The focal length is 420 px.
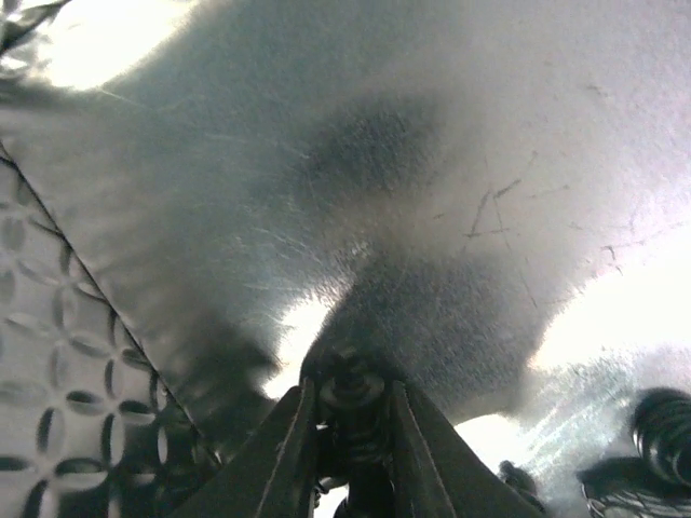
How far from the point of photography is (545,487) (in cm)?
9.9

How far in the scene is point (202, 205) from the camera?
0.090 meters

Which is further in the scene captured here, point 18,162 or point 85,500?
point 18,162

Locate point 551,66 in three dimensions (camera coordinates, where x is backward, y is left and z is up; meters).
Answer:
(-0.077, -0.039, 0.036)

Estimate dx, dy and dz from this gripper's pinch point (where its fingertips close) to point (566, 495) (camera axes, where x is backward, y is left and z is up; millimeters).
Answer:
(-3, -50, -22)

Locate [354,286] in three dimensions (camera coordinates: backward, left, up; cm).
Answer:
(-9.1, -0.3, -0.6)

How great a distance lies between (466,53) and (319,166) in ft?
0.114

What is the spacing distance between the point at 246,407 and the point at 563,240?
0.079m

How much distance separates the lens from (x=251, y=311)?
0.310ft

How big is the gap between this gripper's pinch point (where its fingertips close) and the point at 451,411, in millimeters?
23

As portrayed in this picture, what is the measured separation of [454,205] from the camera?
0.278 feet

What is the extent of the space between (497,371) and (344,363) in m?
0.034

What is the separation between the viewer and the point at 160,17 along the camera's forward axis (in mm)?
81

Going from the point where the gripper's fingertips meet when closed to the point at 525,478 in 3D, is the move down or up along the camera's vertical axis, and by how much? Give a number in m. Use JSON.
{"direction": "down", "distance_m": 0.018}

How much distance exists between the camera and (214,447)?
0.331ft

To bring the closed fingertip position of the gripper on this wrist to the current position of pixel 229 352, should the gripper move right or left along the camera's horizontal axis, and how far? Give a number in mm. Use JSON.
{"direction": "left", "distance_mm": 29}

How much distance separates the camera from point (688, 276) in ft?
0.275

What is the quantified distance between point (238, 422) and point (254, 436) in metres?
0.037

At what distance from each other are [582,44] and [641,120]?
1.8cm

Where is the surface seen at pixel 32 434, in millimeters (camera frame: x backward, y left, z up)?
(-65, 48, -27)

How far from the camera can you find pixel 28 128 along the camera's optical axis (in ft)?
0.291

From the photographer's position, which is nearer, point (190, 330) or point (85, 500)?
point (85, 500)

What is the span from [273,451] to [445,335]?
0.045 meters

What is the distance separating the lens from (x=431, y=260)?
0.088 m

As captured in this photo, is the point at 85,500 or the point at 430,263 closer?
the point at 85,500
